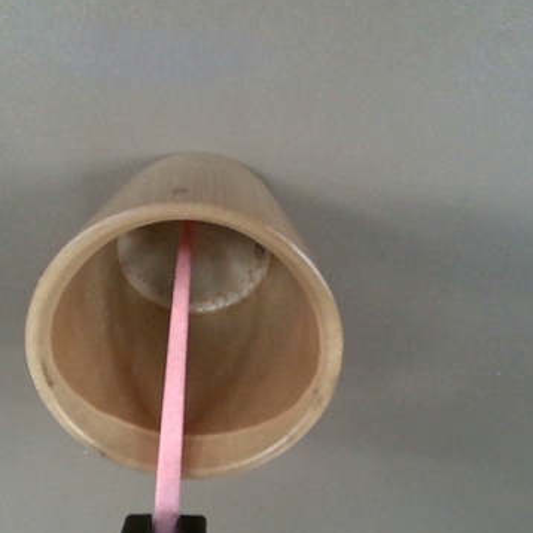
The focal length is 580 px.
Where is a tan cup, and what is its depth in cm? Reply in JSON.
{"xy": [264, 323], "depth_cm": 22.8}
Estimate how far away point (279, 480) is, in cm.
32.1
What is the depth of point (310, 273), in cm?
14.0
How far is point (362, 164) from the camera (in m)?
0.253
